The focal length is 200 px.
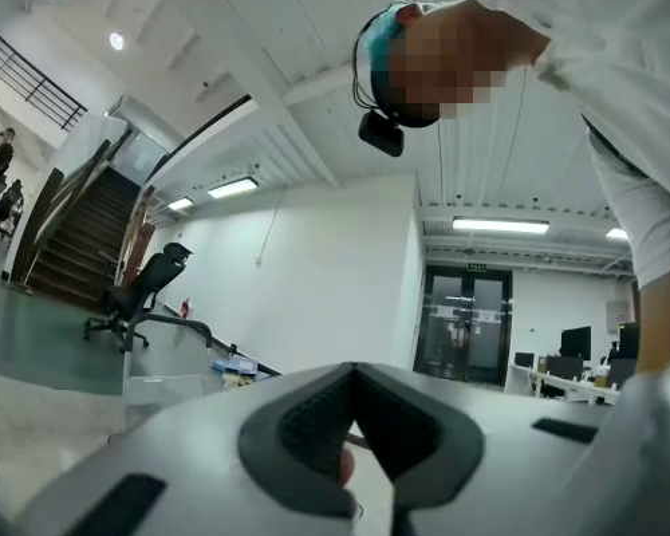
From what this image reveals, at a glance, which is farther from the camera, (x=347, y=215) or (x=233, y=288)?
(x=233, y=288)

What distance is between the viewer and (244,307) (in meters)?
2.543

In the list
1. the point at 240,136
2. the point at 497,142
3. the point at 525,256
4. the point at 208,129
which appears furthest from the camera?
the point at 525,256

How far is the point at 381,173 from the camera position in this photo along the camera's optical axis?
2299 millimetres

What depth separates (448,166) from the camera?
1.882m

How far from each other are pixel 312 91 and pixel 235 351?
2.820 meters

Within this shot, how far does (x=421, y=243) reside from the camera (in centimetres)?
296.9

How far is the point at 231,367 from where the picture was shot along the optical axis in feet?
5.519

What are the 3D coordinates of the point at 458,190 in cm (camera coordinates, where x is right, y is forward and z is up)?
(155.0, 217.0, 98.5)

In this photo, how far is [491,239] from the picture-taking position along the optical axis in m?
2.835

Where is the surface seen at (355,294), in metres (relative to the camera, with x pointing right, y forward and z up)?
(0.199, 1.934, -0.255)

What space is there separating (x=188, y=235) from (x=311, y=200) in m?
3.336

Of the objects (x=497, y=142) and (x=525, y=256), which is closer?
(x=497, y=142)

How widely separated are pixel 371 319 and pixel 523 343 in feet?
12.065

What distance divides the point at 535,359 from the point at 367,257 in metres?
3.192

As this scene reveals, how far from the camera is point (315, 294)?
6.989 feet

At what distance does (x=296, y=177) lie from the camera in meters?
2.769

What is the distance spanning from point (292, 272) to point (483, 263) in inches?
130.52

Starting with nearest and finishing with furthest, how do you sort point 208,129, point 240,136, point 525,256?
point 240,136, point 208,129, point 525,256

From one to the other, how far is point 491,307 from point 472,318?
0.467 meters

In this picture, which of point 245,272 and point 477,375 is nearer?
point 245,272

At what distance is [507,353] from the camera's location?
2.991 metres

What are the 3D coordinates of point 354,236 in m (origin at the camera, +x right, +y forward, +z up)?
(0.207, 2.154, 0.342)
